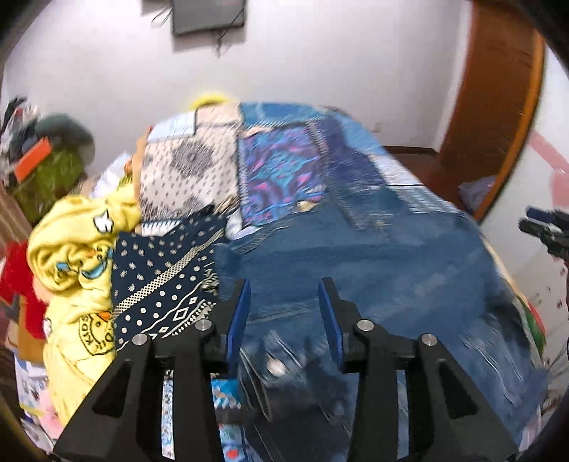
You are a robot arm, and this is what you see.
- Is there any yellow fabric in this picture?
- Yes, on the left
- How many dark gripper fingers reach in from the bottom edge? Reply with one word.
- Two
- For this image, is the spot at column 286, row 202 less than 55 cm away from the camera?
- yes
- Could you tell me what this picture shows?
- A robot gripper reaches toward a big pile of patterned and dark blue fabrics in a room with white walls and a brown door.
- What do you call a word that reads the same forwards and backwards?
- A palindrome
